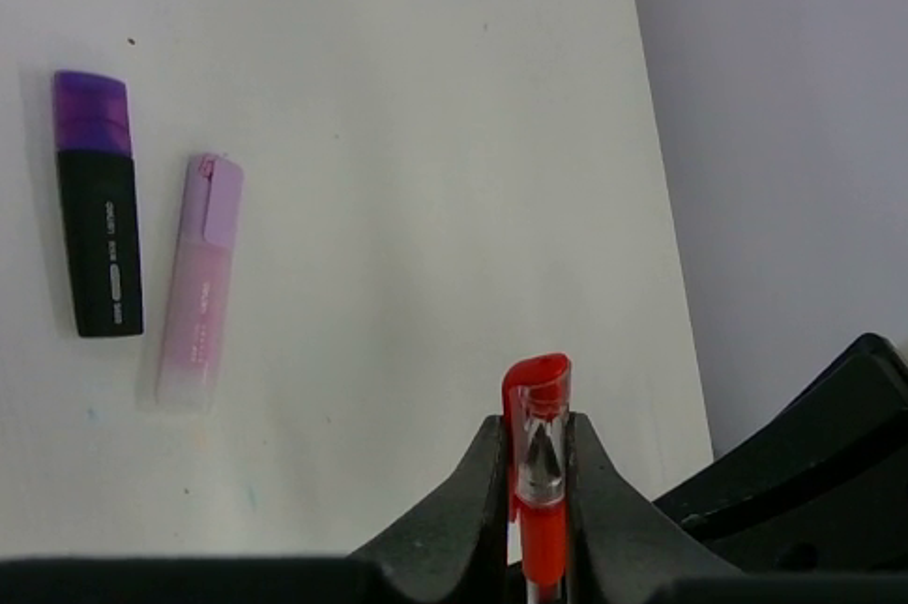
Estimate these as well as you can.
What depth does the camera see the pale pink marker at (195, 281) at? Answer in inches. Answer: 12.4 in
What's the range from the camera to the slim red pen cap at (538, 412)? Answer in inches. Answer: 5.3 in
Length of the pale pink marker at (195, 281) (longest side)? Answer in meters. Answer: 0.113 m
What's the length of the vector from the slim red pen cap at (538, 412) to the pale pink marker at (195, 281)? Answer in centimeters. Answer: 23.7 cm
